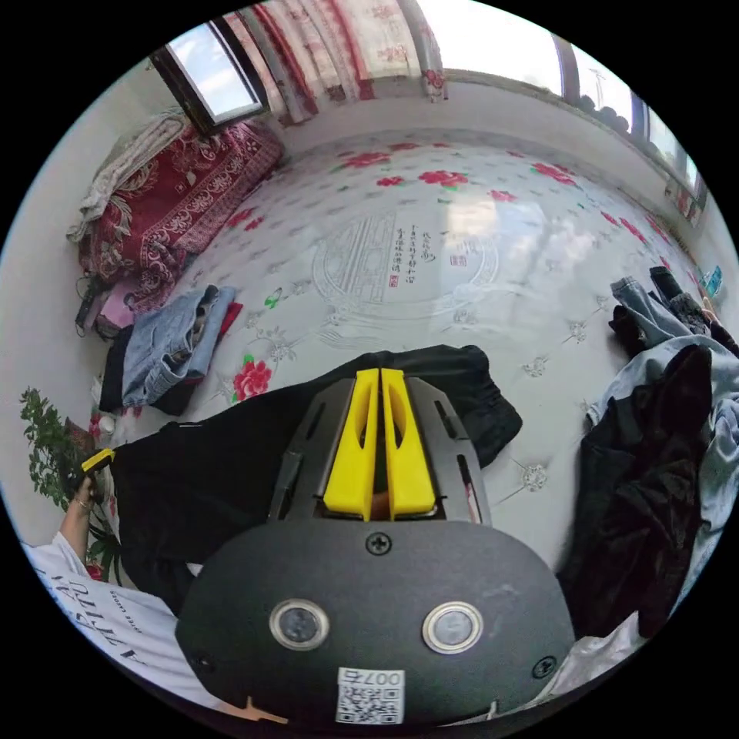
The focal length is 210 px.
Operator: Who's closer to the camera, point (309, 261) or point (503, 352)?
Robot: Point (503, 352)
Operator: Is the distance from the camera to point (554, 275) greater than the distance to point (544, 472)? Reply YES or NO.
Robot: YES
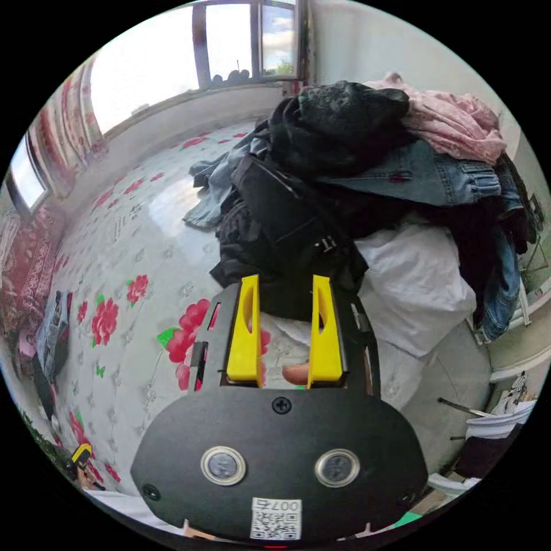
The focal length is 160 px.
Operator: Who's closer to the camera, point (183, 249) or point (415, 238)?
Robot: Point (415, 238)
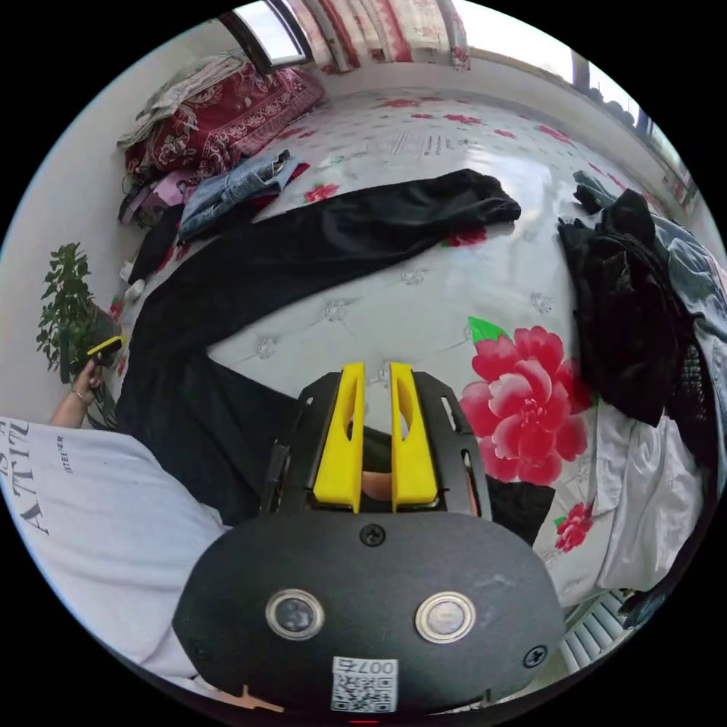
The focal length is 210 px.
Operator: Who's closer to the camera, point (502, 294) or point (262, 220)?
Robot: Point (502, 294)
